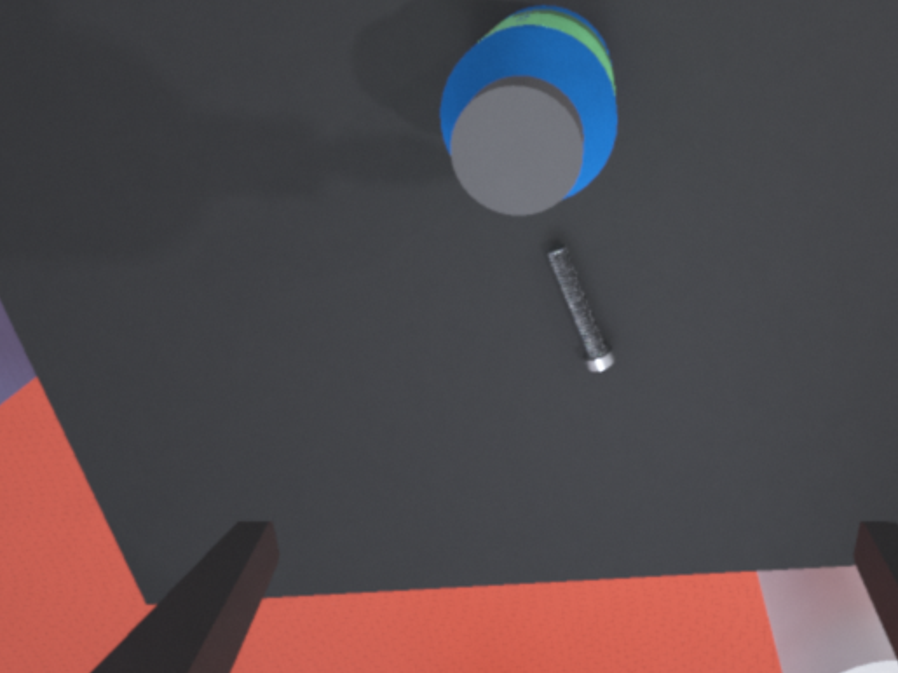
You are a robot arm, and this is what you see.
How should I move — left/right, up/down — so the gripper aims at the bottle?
8 millimeters left, 44 millimeters up.
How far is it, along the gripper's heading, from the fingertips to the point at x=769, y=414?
Approximately 179 millimeters.
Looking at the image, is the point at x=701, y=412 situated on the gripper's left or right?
Right.
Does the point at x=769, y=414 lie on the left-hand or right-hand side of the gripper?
Right.
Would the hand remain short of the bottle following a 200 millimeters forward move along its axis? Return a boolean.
False
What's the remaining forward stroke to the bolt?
Approximately 173 millimeters.
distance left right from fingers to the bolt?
7 millimeters right.
